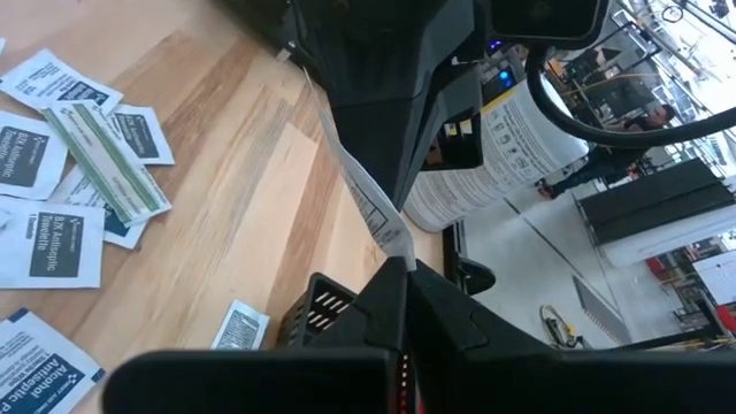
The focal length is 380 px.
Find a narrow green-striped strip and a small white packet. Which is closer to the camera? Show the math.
Narrow green-striped strip: pixel (85, 162), depth ≈ 23.3 cm
Small white packet: pixel (52, 231), depth ≈ 20.5 cm
Comparison: 20.5 < 23.3
Closer to the camera: small white packet
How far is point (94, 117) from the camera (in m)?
0.249
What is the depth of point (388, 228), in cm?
10.7
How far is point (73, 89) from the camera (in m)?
0.248
